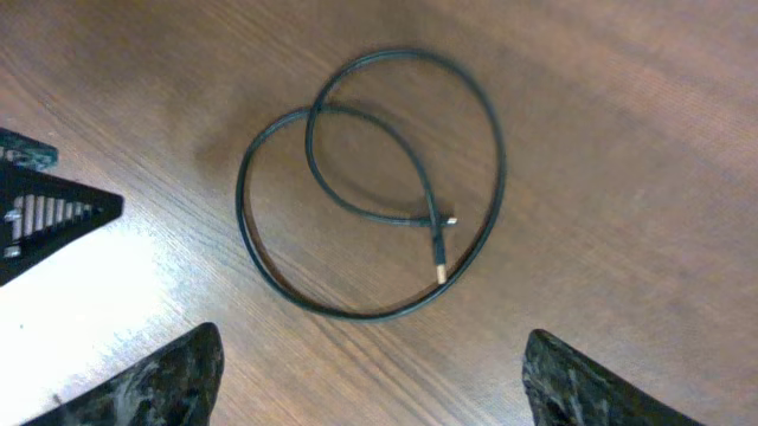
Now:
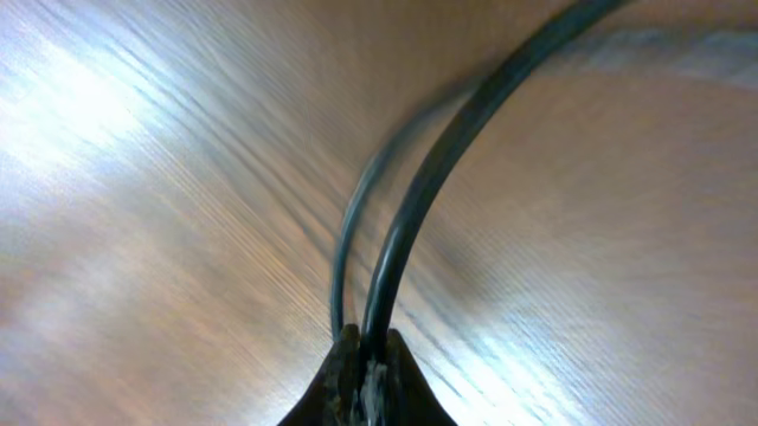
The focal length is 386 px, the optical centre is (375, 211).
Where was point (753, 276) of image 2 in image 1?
[531, 310]
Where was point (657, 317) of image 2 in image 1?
[500, 341]
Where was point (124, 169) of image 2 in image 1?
[213, 306]
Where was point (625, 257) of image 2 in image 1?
[476, 311]
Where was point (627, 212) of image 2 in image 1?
[469, 289]
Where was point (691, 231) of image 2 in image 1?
[499, 293]
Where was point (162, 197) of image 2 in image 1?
[235, 318]
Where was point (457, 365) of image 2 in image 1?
[410, 393]
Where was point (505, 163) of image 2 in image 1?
[410, 274]
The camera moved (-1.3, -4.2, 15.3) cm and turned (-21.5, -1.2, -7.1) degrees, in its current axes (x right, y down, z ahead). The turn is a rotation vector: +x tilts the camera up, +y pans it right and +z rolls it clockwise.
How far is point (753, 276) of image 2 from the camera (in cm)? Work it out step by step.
Match in image 1: (531, 310)
Lens distortion: small
With the camera's turn undone = (531, 310) rotated by (21.5, 1.2, 7.1) degrees = (531, 182)
Disparity in x = 531 - 753 = -222 px
Pixels from centre = 531 - 375 = 156 px
Depth = (focal length * move right - pixels from centre * move ahead) / disparity = (386 * (-1.3) - 156 * 15.3) / (-222) = (-501.8 - 2386.8) / (-222) = -2888.6 / (-222) = 13.0 cm
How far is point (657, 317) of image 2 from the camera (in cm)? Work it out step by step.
Match in image 1: (500, 341)
Lens distortion: small
With the camera's turn undone = (500, 341) rotated by (21.5, 1.2, 7.1) degrees = (494, 206)
Disparity in x = 494 - 657 = -163 px
Pixels from centre = 494 - 375 = 119 px
Depth = (focal length * move right - pixels from centre * move ahead) / disparity = (386 * (-1.3) - 119 * 15.3) / (-163) = (-501.8 - 1820.7) / (-163) = -2322.5 / (-163) = 14.2 cm
